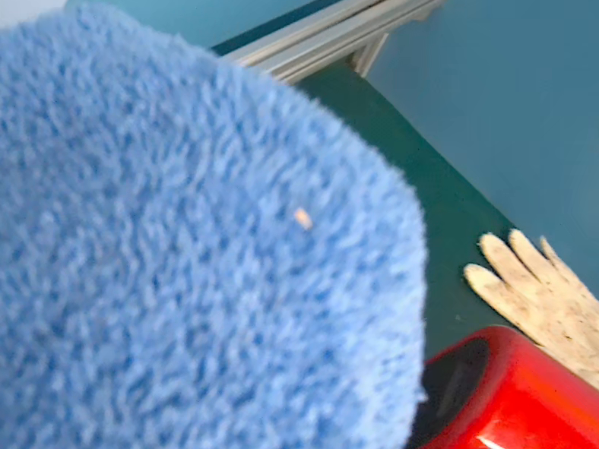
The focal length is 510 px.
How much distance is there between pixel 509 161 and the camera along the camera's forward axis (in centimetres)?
59.5

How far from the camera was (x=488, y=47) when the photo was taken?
0.575 meters

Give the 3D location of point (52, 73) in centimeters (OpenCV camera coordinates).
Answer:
(-3.0, -1.7, 5.9)

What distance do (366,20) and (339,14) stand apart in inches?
1.04

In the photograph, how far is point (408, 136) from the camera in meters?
0.559

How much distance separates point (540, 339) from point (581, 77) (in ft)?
0.728

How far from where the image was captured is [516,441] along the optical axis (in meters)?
0.202

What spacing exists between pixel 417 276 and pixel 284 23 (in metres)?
0.482

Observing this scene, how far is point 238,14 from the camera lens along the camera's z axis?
1.497ft

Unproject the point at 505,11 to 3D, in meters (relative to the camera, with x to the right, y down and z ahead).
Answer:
(0.179, -0.176, 0.557)

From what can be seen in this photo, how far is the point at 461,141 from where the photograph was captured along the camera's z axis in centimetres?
61.8

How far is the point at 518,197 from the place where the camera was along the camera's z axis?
599mm

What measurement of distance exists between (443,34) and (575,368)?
32.9cm

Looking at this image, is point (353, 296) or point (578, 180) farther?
point (578, 180)

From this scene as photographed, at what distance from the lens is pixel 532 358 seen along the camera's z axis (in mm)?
216

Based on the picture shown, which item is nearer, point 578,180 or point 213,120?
point 213,120

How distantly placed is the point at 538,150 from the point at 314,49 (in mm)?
254

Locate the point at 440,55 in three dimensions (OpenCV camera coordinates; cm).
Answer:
(13.6, -15.7, 60.5)

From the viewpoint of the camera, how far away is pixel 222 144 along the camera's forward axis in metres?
0.057

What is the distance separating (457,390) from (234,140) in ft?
0.628

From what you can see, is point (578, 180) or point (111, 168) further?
point (578, 180)
